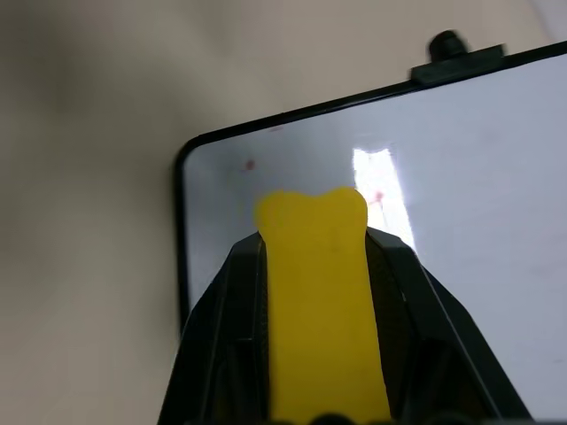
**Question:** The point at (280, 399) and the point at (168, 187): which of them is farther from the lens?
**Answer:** The point at (168, 187) is deeper.

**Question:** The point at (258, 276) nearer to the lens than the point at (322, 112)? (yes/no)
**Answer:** yes

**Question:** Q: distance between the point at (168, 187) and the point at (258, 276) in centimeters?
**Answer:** My estimate is 8.3cm.

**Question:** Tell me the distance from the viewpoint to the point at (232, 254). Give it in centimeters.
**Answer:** It's 8.4cm away.

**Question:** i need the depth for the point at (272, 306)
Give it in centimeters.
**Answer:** Roughly 8.3cm.

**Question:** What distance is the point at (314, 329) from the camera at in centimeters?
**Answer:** It's roughly 7.9cm from the lens.

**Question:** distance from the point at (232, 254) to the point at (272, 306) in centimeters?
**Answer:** 1.6cm or so.

